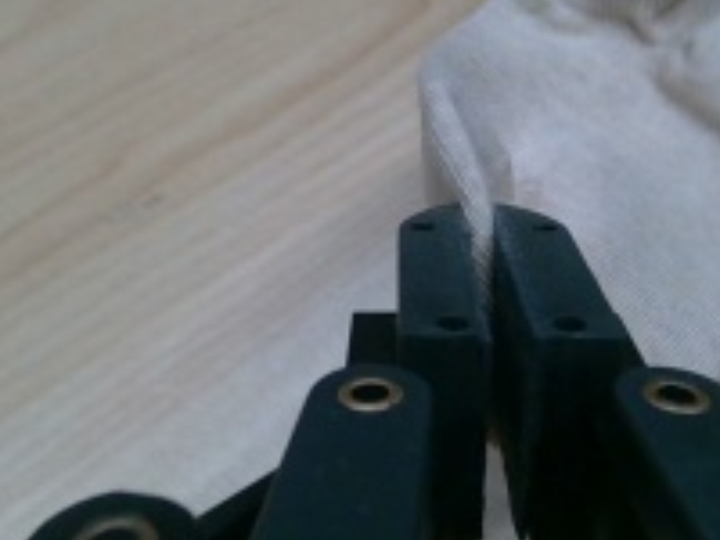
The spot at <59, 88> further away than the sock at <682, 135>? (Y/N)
Y
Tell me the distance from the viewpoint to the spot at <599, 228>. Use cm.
12.5cm
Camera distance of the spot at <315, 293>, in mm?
210mm
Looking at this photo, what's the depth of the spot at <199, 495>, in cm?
17.8cm
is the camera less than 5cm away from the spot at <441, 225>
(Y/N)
N
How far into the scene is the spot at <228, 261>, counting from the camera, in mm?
217mm
